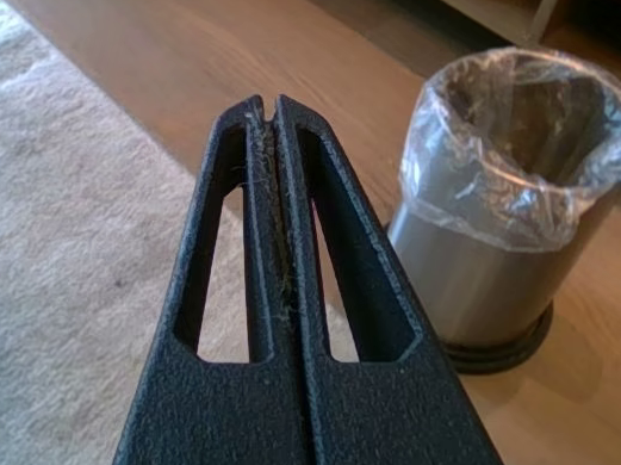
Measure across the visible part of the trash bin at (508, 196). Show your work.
True size ≈ 22.5 cm
Endpoints: (414, 107), (576, 261)
Apparent size = √((576 − 414)² + (261 − 107)²) = 224 px
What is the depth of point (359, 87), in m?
1.232
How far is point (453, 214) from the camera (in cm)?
69.7
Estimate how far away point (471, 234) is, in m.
0.689
